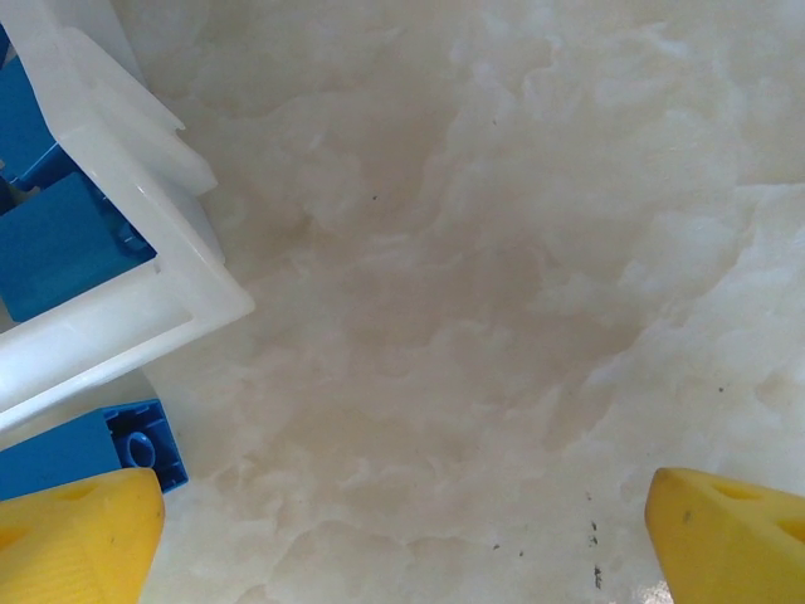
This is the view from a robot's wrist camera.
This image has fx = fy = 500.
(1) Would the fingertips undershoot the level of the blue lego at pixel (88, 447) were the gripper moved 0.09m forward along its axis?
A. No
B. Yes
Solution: A.
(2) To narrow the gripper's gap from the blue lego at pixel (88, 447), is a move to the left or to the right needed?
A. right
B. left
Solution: B.
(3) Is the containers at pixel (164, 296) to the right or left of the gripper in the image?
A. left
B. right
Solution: A.
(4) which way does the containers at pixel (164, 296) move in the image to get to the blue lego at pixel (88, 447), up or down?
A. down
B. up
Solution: A.
